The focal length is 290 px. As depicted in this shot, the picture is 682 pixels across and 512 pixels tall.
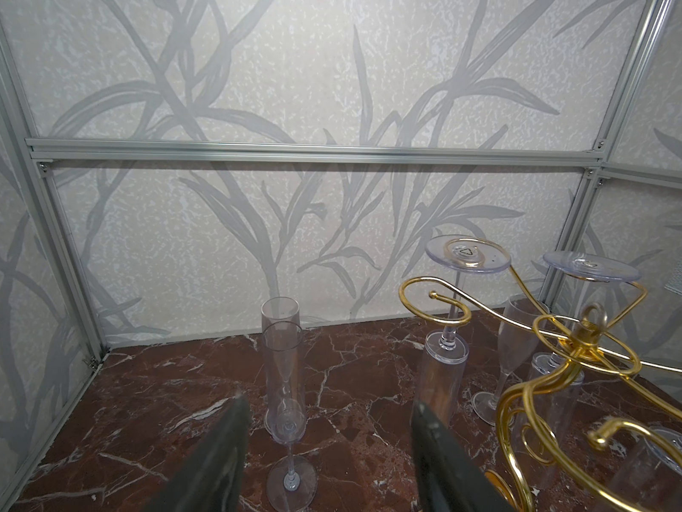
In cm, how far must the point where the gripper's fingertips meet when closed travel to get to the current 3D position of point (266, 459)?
42.6

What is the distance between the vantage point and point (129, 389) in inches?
20.41

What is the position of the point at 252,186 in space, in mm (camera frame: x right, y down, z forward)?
(-184, -134, 589)

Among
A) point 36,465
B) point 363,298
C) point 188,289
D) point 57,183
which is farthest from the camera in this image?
point 363,298

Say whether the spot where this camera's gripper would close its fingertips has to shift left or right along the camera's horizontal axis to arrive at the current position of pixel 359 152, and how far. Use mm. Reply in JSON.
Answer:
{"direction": "right", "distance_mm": 44}

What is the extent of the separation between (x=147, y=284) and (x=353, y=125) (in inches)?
21.50

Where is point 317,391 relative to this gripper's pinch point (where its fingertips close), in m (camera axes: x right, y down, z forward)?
(-0.041, 0.189, 0.450)

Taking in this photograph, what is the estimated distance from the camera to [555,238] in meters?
0.848

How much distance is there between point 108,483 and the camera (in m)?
0.385

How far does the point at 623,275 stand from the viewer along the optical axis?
0.849 ft

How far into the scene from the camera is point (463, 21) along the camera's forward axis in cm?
56.8

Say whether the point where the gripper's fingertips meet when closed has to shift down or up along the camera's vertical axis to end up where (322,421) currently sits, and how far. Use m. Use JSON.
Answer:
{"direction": "down", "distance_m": 0.215}

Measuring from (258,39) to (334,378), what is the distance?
60.4 centimetres

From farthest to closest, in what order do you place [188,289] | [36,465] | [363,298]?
[363,298], [188,289], [36,465]

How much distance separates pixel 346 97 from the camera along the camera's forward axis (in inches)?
22.45

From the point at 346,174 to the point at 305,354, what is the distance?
378 mm

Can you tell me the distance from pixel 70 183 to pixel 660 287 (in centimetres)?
122.4

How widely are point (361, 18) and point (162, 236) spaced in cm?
55.2

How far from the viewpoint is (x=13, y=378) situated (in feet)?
1.433

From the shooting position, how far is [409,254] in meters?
0.750

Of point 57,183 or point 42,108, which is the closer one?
point 42,108

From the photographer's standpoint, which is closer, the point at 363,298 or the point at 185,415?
the point at 185,415

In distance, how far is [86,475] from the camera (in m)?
0.391

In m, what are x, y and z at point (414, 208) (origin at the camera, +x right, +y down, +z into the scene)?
(0.176, -0.106, 0.702)

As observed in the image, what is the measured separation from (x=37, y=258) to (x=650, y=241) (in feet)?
4.113

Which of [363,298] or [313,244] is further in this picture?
[363,298]

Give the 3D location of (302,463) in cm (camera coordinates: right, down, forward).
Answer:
(-5.7, 29.0, 42.8)
